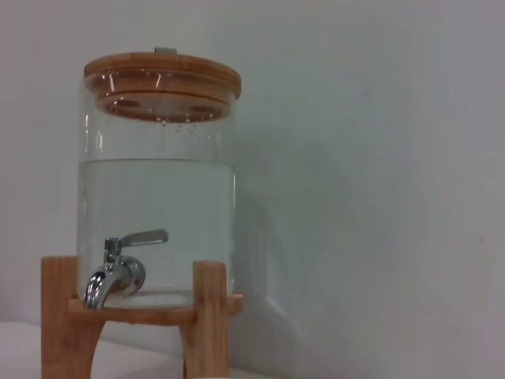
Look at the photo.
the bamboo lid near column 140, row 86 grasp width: 57 mm.
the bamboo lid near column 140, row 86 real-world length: 145 mm.
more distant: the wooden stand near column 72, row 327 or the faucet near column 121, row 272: The wooden stand.
